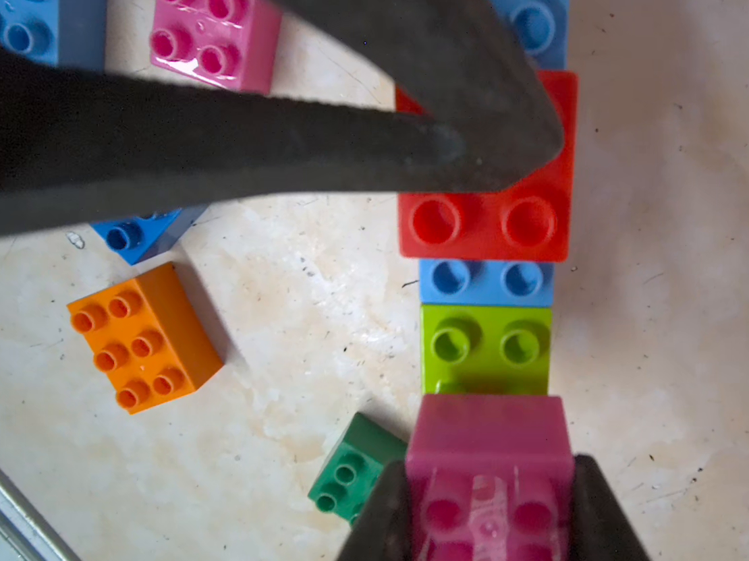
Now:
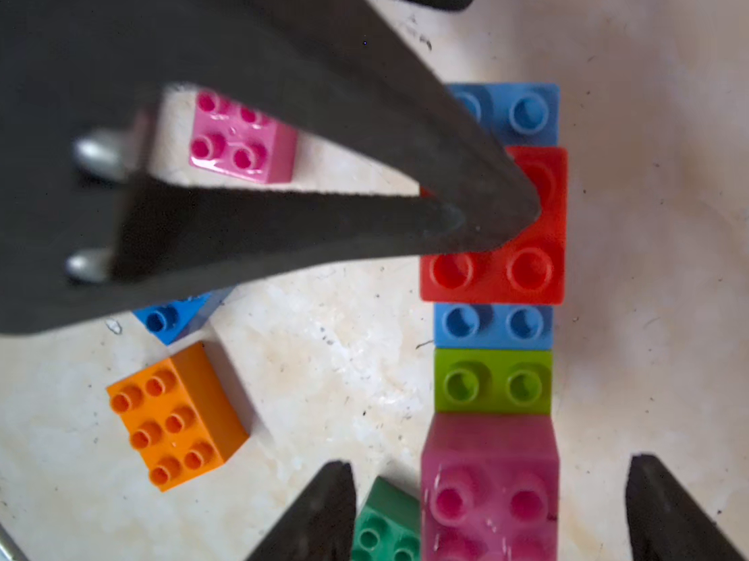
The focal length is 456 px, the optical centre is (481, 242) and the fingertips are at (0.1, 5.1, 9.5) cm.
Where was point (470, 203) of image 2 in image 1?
[472, 124]
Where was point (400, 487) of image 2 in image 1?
[379, 424]
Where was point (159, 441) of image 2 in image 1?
[126, 364]
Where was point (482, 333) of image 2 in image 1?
[473, 289]
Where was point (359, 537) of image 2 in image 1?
[336, 473]
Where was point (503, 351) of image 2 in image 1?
[496, 308]
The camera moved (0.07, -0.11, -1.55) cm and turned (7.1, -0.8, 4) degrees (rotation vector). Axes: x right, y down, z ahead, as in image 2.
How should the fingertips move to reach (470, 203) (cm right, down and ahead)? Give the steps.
Match in image 1: (472, 124)
Lens distortion: small, but non-square pixels can throw off triangulation
Estimated depth ~ 7.8 cm
Right of the camera = (x - centre x) * depth / focal length = (470 - 481) * 7.8 / 456 = -0.2 cm
Down from the camera = (y - centre y) * depth / focal length = (203 - 242) * 7.8 / 456 = -0.7 cm
From the fingertips = (right, down, depth) - fingertips = (-0.2, -0.7, 7.8) - (0.1, 5.1, 9.5) = (-0.3, -5.8, -1.7) cm
Would closing now pinch that exact spot? no
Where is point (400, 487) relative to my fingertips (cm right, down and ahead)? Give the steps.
Match in image 1: (379, 424)
Lens distortion: small, but non-square pixels can throw off triangulation
Estimated depth ~ 20.9 cm
Right of the camera ~ -3.8 cm
Down from the camera ~ 10.5 cm
From the fingertips = (right, down, depth) - fingertips = (-3.8, 10.5, 20.9) - (0.1, 5.1, 9.5) = (-3.9, 5.4, 11.4) cm
Would closing now pinch that exact spot? no
